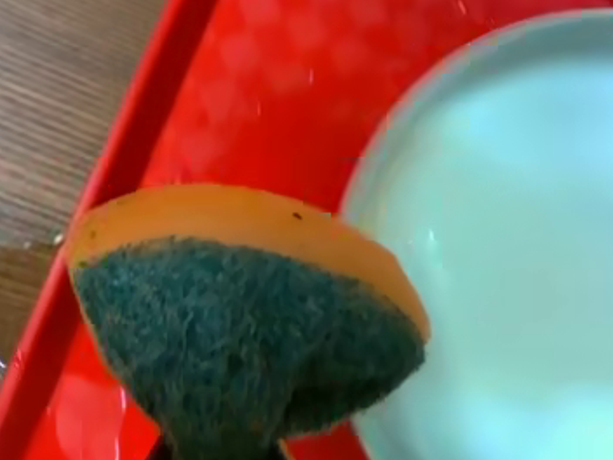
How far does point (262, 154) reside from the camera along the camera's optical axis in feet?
0.617

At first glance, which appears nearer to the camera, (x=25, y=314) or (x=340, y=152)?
(x=25, y=314)

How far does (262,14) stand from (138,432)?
0.142 m

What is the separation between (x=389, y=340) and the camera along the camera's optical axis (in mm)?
84

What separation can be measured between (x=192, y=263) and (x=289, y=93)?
0.130 m

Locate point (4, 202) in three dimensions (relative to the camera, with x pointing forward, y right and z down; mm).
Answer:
(160, -91, -8)

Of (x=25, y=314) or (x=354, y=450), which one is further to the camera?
(x=354, y=450)

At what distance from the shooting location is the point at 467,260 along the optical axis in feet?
0.678

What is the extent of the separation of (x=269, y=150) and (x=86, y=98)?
0.061 meters

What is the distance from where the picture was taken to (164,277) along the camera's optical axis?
72 mm

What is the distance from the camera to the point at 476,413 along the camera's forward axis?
8.05 inches

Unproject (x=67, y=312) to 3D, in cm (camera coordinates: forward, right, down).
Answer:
(15.9, -7.1, 2.4)

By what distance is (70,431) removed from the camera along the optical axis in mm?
162

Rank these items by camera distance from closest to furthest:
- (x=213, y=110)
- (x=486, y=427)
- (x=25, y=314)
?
(x=25, y=314) → (x=213, y=110) → (x=486, y=427)

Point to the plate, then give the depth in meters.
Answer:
[568, 283], 0.216 meters

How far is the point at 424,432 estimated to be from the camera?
7.72 inches

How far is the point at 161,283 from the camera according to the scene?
0.072 m

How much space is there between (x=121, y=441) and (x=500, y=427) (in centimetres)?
13.1
